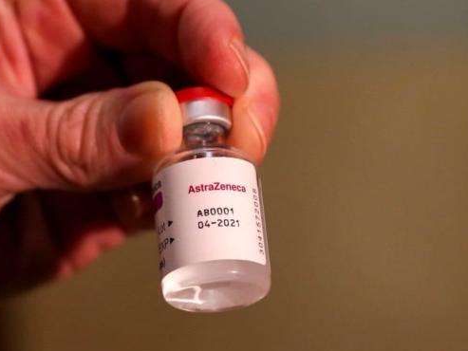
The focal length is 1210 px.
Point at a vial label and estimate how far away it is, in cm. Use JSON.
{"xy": [208, 212], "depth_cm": 25.2}
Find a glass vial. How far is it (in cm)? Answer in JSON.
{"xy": [211, 213], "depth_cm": 25.2}
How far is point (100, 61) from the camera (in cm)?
33.5
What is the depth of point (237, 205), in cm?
25.5
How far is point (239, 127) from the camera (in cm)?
27.8
